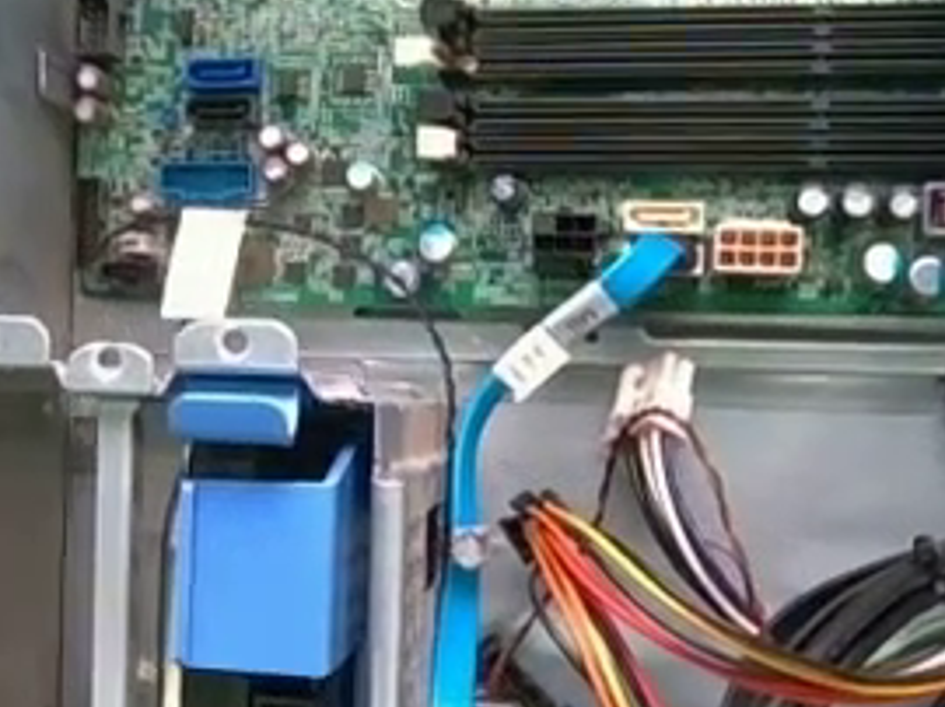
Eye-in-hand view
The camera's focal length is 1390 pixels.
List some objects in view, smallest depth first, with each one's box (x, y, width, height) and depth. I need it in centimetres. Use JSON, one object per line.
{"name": "blue plastic latch", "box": [168, 374, 136, 74], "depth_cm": 18.4}
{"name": "white wire connector", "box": [606, 350, 90, 91], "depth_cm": 31.4}

